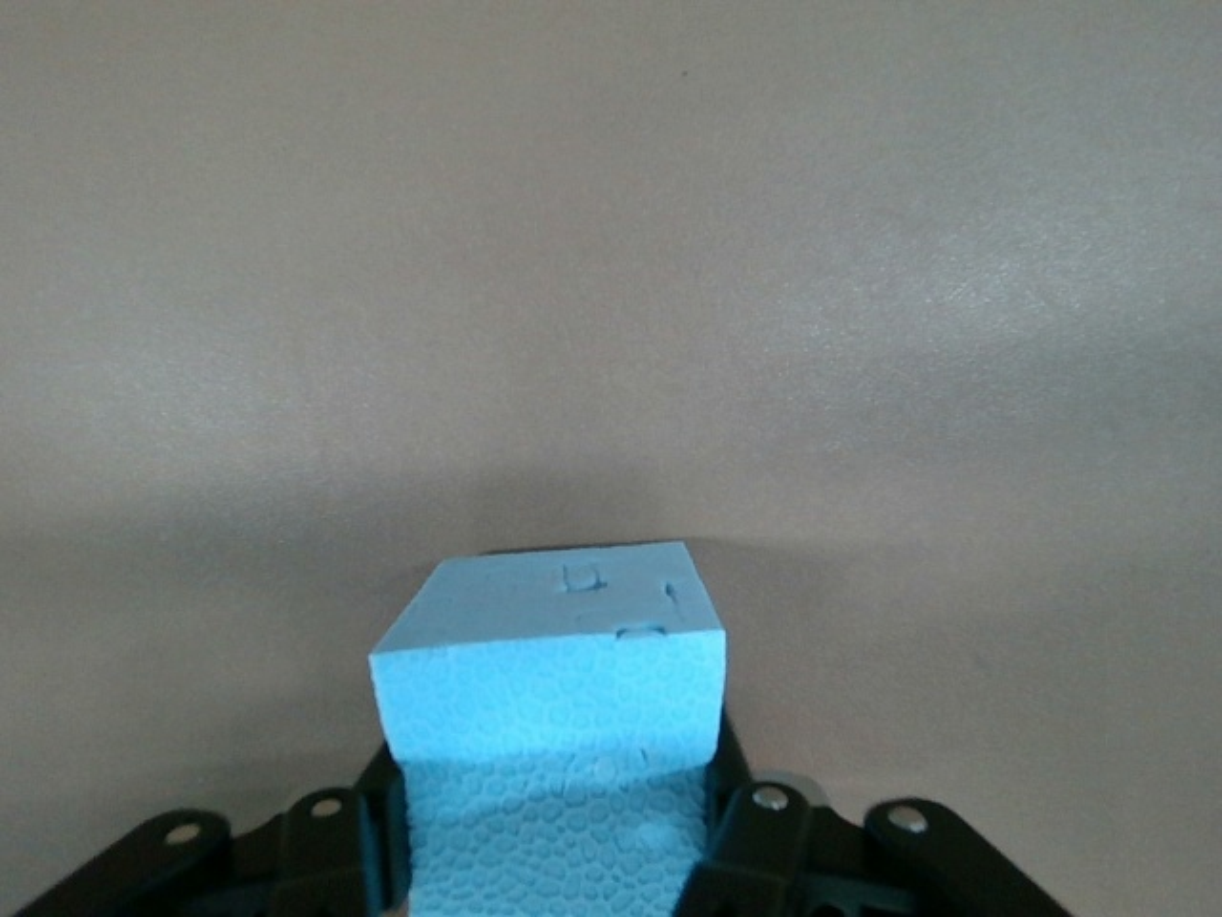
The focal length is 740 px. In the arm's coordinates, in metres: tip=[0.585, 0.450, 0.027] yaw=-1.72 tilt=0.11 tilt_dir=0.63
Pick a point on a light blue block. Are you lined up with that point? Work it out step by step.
Light blue block: at (554, 717)
Spot straight below the gripper: (567, 730)
Offset right in the picture: about 0.003 m
Offset up in the picture: about 0.019 m
Picture right, in the arm's axes = (cos(yaw), sin(yaw)) = (cos(-1.72), sin(-1.72)) = (-0.149, -0.989)
Picture up, in the arm's axes = (-sin(yaw), cos(yaw)) = (0.989, -0.149)
Move = offset right * picture right + offset up * picture up = 0.003 * (-0.149, -0.989) + 0.019 * (0.989, -0.149) = (0.018, -0.006) m
New position = tip + move = (0.585, 0.450) + (0.018, -0.006) = (0.603, 0.444) m
Length of the move = sqrt(0.018^2 + (-0.006)^2) = 0.019 m
Lined up (within 0.02 m)? 0.019 < 0.02, so yes
